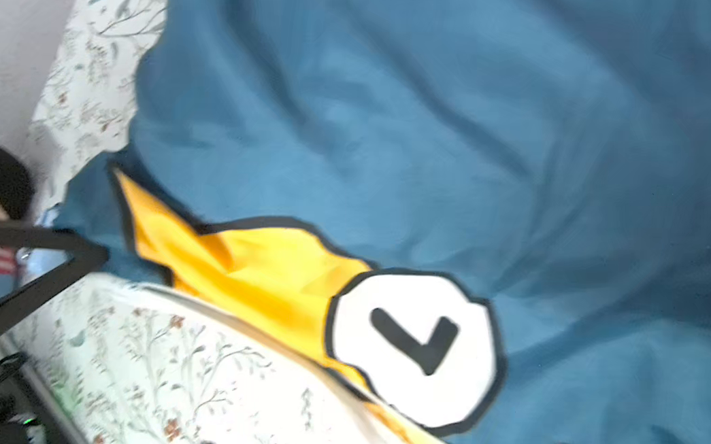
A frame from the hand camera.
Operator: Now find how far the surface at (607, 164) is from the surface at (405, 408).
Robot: 15.4 cm
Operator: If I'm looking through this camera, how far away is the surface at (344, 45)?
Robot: 21.6 cm
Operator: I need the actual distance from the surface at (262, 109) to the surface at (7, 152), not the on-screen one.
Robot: 44.7 cm
